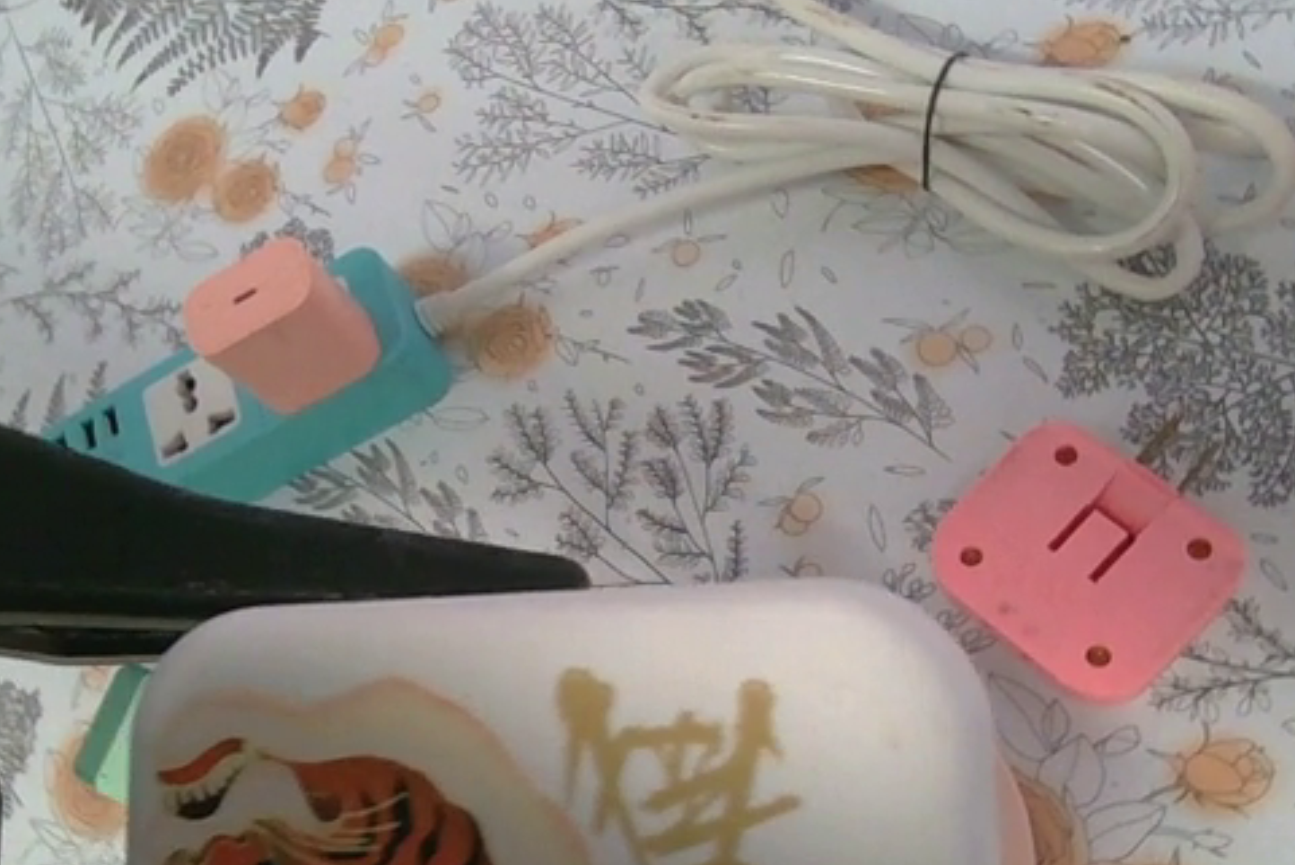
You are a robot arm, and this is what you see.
Question: check: width of the pink plug at 1083,561 < 4 inches?
Answer: yes

